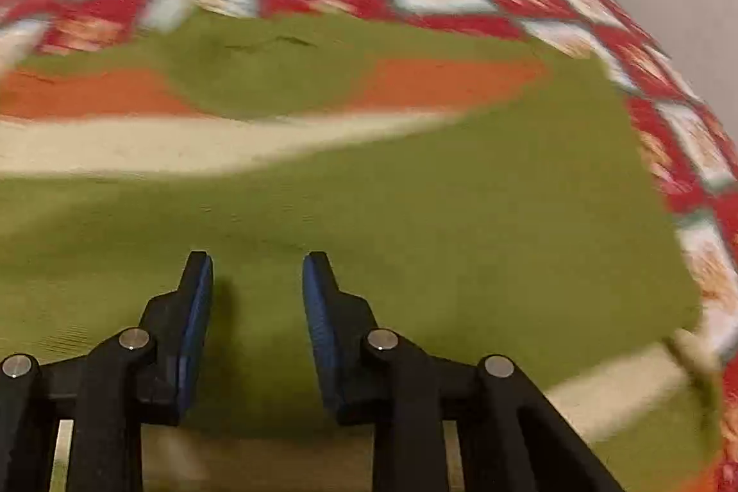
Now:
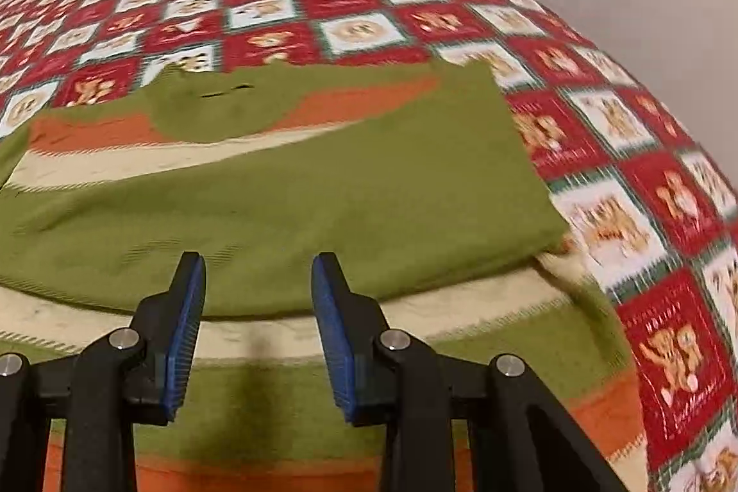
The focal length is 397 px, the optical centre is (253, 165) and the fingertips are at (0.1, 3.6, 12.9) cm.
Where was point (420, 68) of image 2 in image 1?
[517, 46]
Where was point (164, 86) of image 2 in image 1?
[180, 31]
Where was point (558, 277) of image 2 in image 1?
[686, 357]
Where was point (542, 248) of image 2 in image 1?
[678, 322]
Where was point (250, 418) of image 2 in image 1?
out of view
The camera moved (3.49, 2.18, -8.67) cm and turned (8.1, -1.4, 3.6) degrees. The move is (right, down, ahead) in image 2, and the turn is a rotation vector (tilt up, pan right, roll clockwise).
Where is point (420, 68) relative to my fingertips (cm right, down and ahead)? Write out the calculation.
In image 1: (517, 46)
Lens distortion: too large to triangulate
Depth: about 29.8 cm
Right of the camera: about 13.7 cm
Down from the camera: about -7.9 cm
Offset = (right, down, depth) - fingertips = (13.7, -7.9, 29.8) - (0.1, 3.6, 12.9) = (13.6, -11.5, 16.9) cm
Between the fingers? no
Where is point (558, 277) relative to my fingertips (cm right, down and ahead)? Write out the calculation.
In image 1: (686, 357)
Lens distortion: too large to triangulate
Depth: about 14.0 cm
Right of the camera: about 14.3 cm
Down from the camera: about 5.3 cm
Offset = (right, down, depth) - fingertips = (14.3, 5.3, 14.0) - (0.1, 3.6, 12.9) = (14.2, 1.7, 1.1) cm
Between the fingers? no
